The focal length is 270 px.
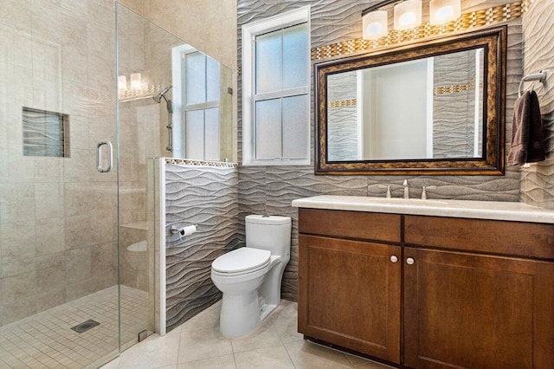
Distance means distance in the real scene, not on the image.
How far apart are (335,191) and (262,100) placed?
1.12 meters

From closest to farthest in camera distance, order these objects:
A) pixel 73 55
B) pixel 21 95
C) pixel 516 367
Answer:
pixel 516 367 < pixel 21 95 < pixel 73 55

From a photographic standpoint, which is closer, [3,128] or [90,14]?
[3,128]

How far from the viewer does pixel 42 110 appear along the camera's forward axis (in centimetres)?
201

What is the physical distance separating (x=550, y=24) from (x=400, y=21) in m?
0.78

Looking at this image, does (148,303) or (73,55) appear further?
(73,55)

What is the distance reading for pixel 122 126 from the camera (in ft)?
6.52

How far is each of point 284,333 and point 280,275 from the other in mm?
474

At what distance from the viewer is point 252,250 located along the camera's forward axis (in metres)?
2.07

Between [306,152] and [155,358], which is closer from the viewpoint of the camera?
[155,358]

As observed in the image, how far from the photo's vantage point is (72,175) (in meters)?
2.16

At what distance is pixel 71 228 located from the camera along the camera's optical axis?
7.14 feet

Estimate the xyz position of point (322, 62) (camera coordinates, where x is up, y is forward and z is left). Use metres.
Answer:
(0.96, 2.15, -0.36)

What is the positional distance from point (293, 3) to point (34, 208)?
2532 millimetres

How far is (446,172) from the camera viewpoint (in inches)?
68.8

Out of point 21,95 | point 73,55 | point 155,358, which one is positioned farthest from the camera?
point 73,55

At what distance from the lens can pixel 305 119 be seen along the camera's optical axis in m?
2.33

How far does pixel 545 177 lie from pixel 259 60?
7.36 feet

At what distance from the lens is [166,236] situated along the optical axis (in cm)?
183

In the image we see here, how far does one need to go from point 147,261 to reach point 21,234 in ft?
2.91

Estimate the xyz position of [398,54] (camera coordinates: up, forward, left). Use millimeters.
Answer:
(898, 1881, -838)

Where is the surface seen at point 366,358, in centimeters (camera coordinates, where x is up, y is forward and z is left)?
(-99, 156, -51)

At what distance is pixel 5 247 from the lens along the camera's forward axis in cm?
178
